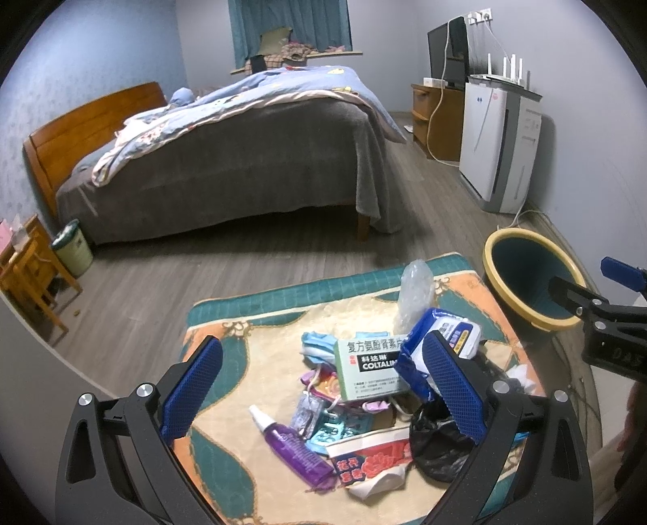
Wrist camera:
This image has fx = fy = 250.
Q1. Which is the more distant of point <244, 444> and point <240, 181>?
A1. point <240, 181>

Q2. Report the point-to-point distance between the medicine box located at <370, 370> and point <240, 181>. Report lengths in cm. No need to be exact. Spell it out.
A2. seventy-one centimetres

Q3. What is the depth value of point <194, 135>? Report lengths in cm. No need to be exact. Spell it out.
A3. sixty-seven centimetres

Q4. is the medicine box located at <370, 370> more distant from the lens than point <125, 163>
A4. no

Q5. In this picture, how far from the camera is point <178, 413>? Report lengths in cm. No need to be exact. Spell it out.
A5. six centimetres

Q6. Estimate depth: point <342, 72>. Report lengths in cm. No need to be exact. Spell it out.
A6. one hundred twenty-seven centimetres

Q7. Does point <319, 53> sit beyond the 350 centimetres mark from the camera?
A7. no

